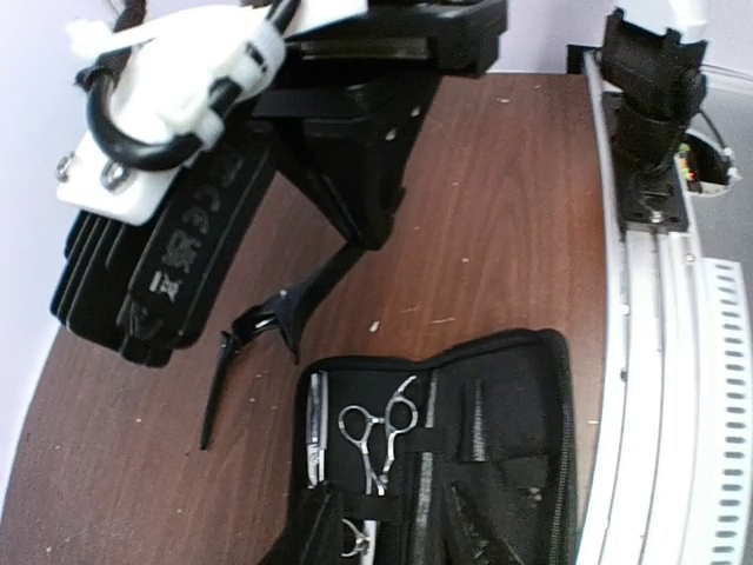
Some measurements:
<question>If a zoomed-in crop is centered on the long scissors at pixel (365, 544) and I want it on the black pouch instead, which way do I slide the crop, left or right?
A: right
B: left</question>
<answer>A: right</answer>
<question>Taking rightward in the camera view as positive, is the sideways position of the black pouch minus that of the gripper negative or positive?
A: negative
B: positive</question>
<answer>B: positive</answer>
